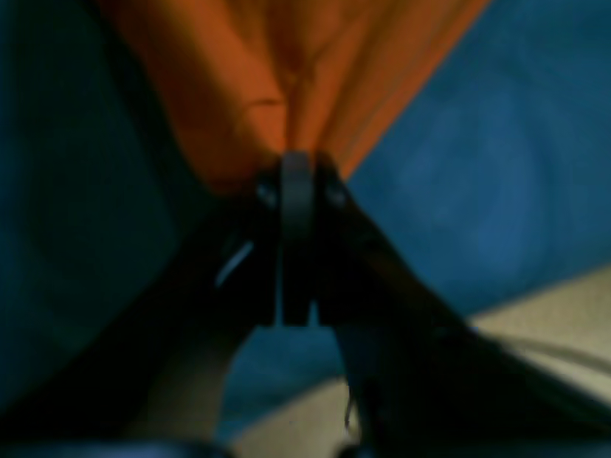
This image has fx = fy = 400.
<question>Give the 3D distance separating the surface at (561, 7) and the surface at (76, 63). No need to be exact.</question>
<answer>25 centimetres</answer>
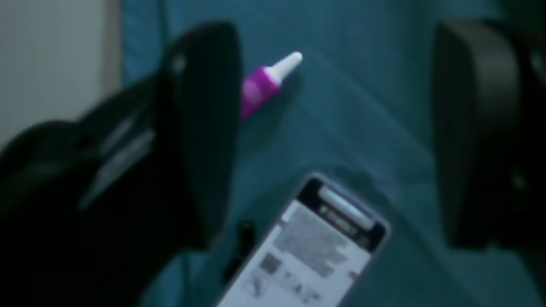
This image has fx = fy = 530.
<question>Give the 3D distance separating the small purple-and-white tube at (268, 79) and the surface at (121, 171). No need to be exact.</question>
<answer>18 centimetres</answer>
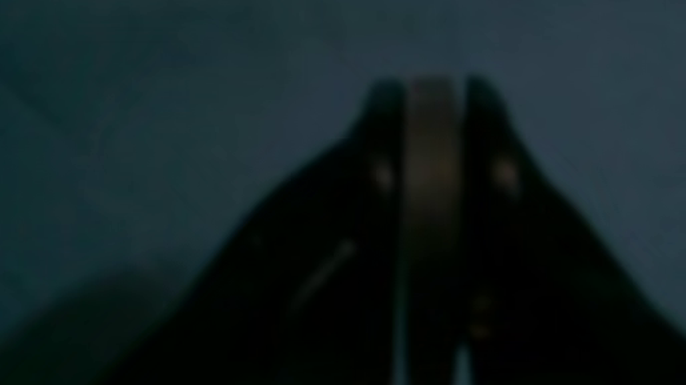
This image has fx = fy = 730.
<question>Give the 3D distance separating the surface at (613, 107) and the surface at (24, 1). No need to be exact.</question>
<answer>14 centimetres</answer>
